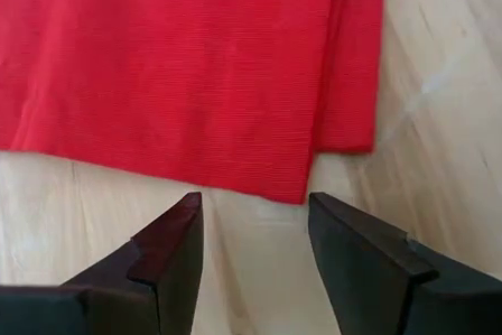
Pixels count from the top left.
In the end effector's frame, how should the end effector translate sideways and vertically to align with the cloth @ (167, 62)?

left: 2.9 centimetres, then up: 4.1 centimetres

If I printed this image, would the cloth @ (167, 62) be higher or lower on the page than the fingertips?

higher

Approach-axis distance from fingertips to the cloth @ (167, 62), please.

3.6 centimetres

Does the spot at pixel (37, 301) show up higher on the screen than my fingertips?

no

